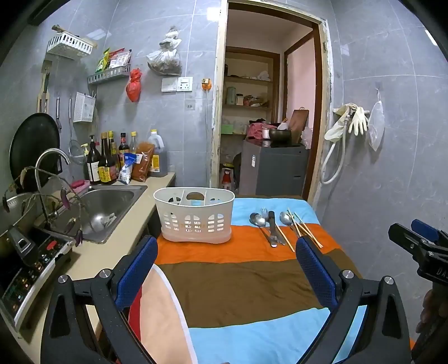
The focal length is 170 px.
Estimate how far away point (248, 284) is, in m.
0.307
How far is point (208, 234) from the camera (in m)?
0.413
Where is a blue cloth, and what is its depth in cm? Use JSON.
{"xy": [243, 206], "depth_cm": 59.3}
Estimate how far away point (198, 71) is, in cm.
77.5
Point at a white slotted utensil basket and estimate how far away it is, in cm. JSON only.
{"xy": [192, 214], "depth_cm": 37.6}
